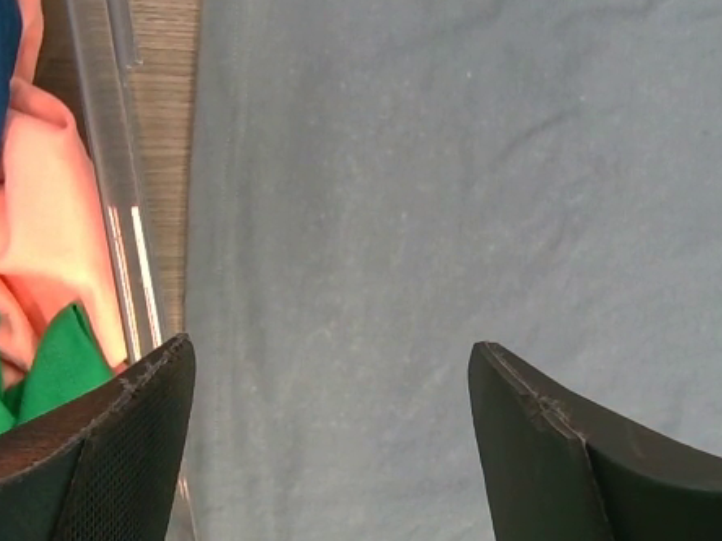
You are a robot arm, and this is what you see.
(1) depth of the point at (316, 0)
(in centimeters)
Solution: Around 27.6 cm.
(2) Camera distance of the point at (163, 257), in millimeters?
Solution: 284 mm from the camera.
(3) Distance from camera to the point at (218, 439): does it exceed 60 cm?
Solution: No.
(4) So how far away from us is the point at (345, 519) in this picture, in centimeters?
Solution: I'd estimate 32.4 cm.
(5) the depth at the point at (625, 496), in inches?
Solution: 2.7 in from the camera.
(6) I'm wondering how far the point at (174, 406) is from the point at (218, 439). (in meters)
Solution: Around 0.185 m, point to point.
